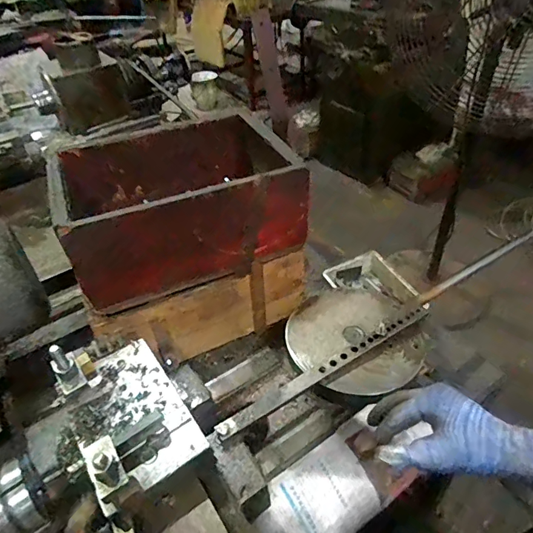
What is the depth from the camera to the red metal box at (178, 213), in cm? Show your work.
Opposite edges: (58, 239), (305, 165)
Actual size across the line of sight ~ 41.9 cm
Size in pixels = sqrt((305 - 58)**2 + (239 - 165)**2) = 258 px
Focal length ~ 430 px
Distance from the camera = focal length * actual size / size in pixels = 430 * 41.9 / 258 = 69.8 cm
